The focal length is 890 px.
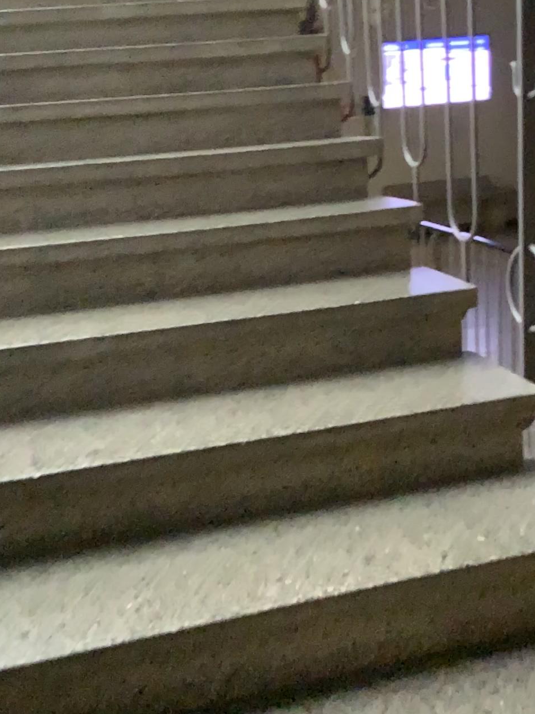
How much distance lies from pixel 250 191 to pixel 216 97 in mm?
487

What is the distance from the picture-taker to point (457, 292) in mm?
1987

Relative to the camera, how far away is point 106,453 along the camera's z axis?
1.59 metres

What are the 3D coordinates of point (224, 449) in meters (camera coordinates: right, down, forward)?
(-0.08, 0.17, 1.61)

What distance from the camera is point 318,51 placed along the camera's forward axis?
9.63 feet

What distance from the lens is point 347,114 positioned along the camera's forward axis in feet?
8.91

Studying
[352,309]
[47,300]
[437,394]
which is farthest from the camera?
[47,300]

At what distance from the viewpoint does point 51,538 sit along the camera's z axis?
1.62m

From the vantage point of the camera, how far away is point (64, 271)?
2082 mm

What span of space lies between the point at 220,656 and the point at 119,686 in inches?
6.1

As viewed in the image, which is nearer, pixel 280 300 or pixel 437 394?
pixel 437 394

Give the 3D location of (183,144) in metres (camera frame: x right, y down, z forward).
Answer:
(-0.24, -0.60, 2.51)

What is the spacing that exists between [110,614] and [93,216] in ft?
4.10

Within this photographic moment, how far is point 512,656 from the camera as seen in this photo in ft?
4.75

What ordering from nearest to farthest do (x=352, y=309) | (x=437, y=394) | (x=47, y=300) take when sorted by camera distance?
1. (x=437, y=394)
2. (x=352, y=309)
3. (x=47, y=300)

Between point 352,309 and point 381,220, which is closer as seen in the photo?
point 352,309

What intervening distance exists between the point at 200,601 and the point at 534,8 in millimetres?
1196

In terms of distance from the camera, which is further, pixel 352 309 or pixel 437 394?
pixel 352 309

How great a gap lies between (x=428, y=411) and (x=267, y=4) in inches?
82.6

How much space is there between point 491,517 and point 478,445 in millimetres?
182

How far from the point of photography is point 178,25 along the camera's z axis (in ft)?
10.1

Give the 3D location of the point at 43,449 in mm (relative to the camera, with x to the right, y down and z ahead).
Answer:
(-402, 165, 1630)

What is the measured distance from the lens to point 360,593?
138cm
